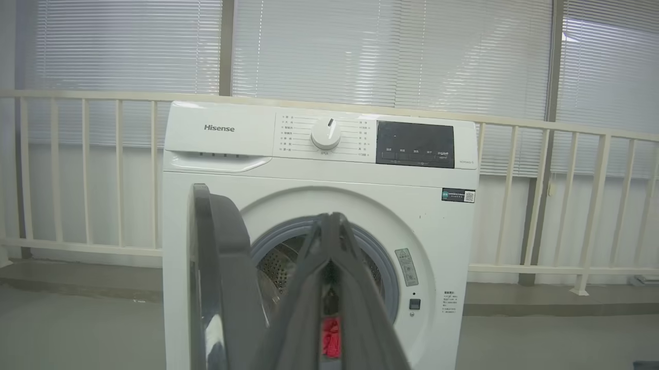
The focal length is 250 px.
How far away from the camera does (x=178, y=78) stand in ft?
3.985

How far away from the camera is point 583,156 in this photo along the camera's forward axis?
1376 mm

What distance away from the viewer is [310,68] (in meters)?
1.238

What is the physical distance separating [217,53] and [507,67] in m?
1.501

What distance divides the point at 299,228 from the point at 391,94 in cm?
105.5

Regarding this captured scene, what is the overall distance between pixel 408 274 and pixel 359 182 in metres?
0.217

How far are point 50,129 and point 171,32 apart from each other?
763 mm

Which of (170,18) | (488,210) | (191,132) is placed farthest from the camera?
(488,210)

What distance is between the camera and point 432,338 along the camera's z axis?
51.5 cm

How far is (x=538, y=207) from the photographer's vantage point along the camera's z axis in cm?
145.3

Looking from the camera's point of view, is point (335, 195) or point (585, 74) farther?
point (585, 74)

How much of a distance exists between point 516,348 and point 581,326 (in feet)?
1.784

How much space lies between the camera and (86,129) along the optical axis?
45.75 inches

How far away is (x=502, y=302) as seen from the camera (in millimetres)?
1413

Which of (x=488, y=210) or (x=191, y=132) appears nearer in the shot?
(x=191, y=132)

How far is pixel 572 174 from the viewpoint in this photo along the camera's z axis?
54.35 inches

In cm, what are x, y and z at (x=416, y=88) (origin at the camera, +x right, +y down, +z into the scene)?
(45.0, -58.3, 127.7)

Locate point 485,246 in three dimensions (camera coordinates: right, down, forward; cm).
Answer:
(98.5, 28.9, 157.1)

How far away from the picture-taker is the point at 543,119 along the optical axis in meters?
1.333

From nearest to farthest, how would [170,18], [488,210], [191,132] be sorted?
1. [191,132]
2. [170,18]
3. [488,210]

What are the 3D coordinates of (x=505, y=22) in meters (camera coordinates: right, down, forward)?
(0.917, -0.937, 1.244)

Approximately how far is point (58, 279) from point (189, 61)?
1.241m

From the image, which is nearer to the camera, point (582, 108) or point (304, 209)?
point (304, 209)
